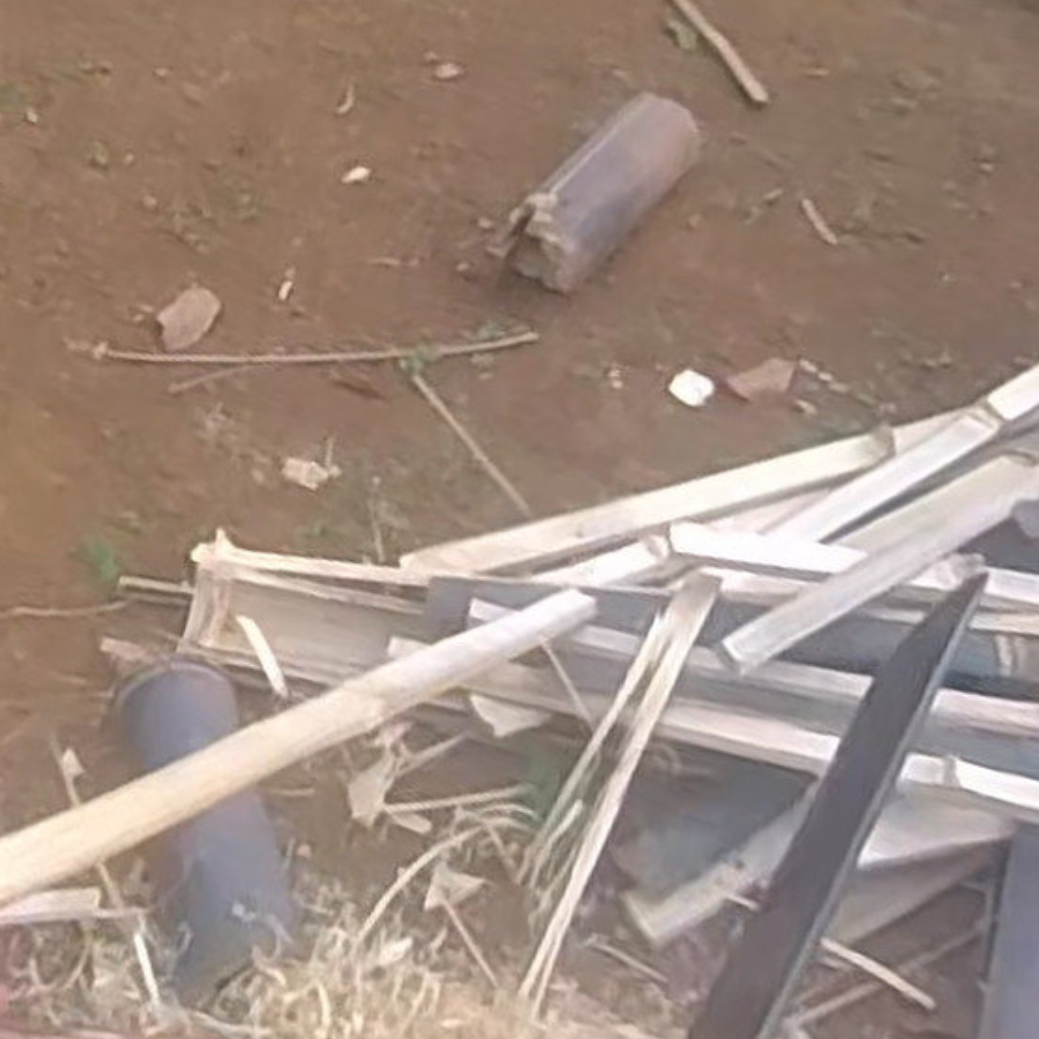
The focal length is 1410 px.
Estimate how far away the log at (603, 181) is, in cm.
161.7
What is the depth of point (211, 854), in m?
0.966
